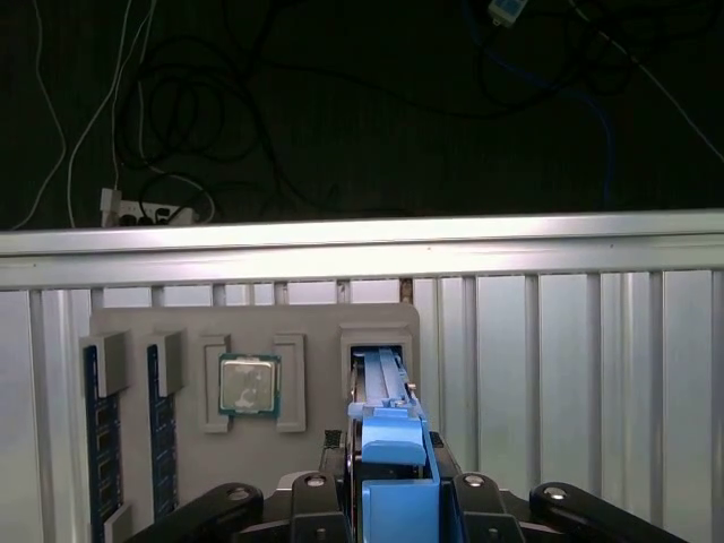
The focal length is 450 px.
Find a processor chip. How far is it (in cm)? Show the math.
Pixel: (250, 386)
Endpoints: (218, 384), (278, 385)
Apparent span = sqrt((278 - 218)^2 + (385 - 384)^2) = 60 px
Physical span: about 3.7 cm
Distance from the camera = focal length * physical span / apparent span = 450 * 3.7 / 60 = 27.8 cm
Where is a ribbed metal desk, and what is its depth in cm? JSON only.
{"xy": [566, 375], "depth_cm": 28.5}
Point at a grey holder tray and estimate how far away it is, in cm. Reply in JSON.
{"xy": [322, 322], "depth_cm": 27.7}
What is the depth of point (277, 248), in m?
0.284
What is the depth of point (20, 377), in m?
0.287
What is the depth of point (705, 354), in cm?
28.4
